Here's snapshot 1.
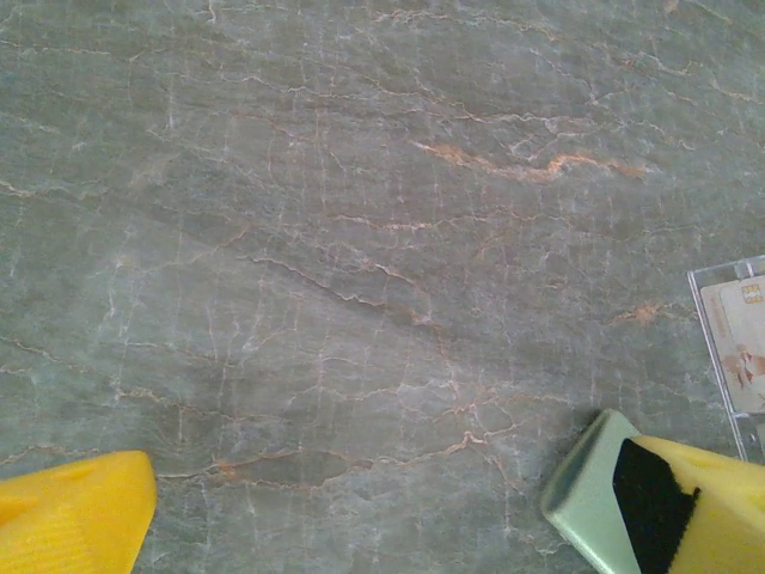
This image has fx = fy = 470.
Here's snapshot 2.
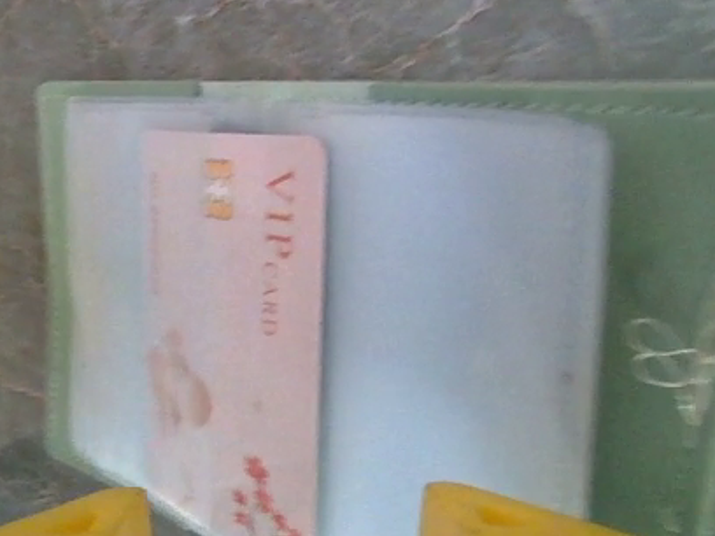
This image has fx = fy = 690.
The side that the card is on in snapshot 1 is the right.
